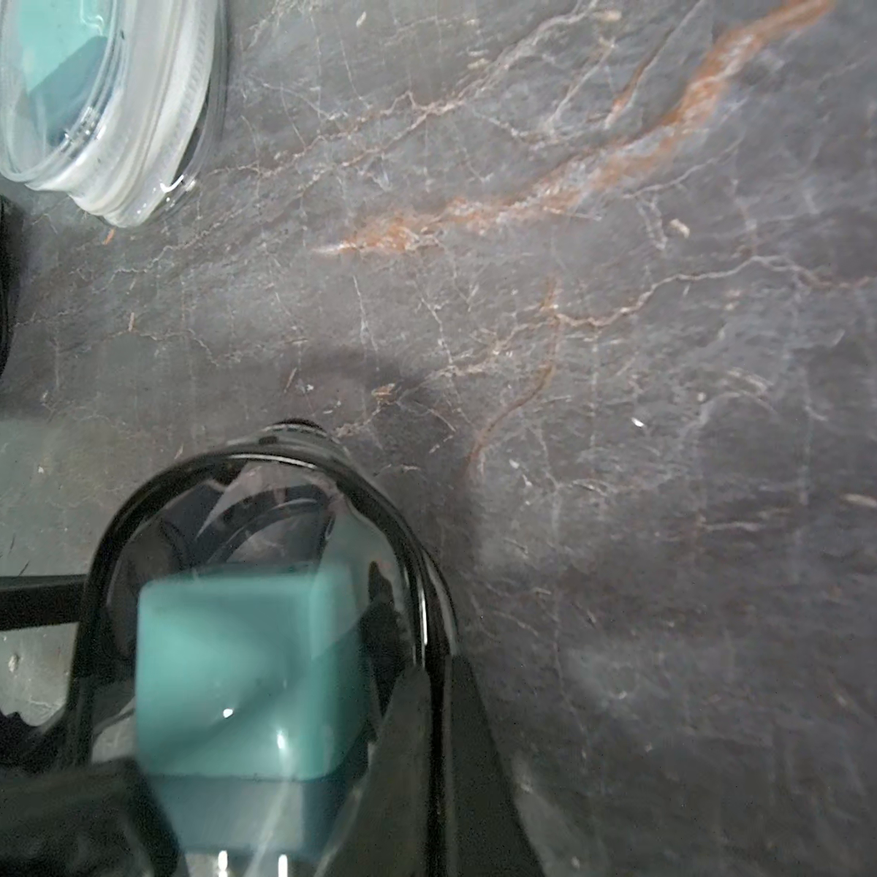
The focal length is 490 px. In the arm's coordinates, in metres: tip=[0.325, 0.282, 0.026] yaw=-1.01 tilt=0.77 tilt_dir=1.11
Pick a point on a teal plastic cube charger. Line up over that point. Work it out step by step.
Teal plastic cube charger: at (254, 667)
Where the gripper would land: (463, 681)
Error right in the image ≈ -0.024 m
Error up in the image ≈ 0.008 m
Image right, in the arm's axes = (cos(yaw), sin(yaw)) = (cos(-1.01), sin(-1.01)) = (0.532, -0.847)
Image up, in the arm's axes = (-sin(yaw), cos(yaw)) = (0.847, 0.532)
Move = error right · image right + error up · image up = -0.024 · (0.532, -0.847) + 0.008 · (0.847, 0.532) = (-0.006, 0.025) m
Target = tip + move = (0.325, 0.282) + (-0.006, 0.025) = (0.319, 0.307) m
Length of the move = √((-0.006)² + 0.025²) = 0.026 m
Lined up before moving (within 0.02 m)? 0.026 ≥ 0.02, so no
